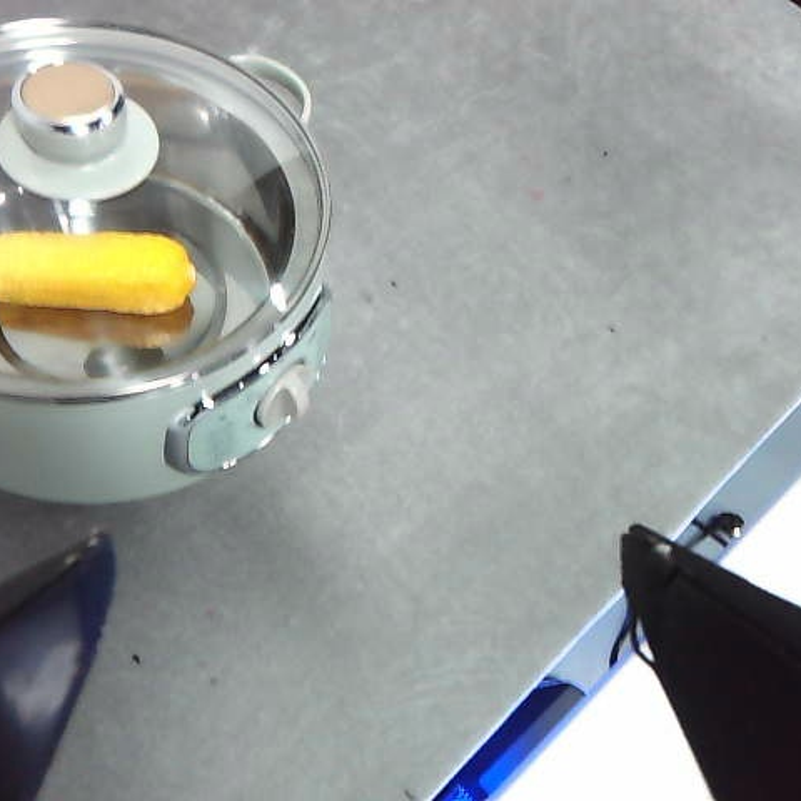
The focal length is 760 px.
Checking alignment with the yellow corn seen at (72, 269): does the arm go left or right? left
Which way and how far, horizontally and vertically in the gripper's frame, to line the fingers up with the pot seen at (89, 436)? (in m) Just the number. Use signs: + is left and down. [0.126, 0.063]
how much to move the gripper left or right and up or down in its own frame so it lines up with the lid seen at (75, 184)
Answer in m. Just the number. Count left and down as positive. [0.128, -0.044]
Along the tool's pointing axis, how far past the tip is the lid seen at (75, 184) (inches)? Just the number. 9.0
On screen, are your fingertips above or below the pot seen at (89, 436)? below
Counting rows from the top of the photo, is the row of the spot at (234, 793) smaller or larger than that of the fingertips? larger
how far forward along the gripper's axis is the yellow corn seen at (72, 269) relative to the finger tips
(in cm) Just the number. 28.0
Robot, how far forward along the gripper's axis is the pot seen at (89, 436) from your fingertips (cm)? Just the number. 20.0
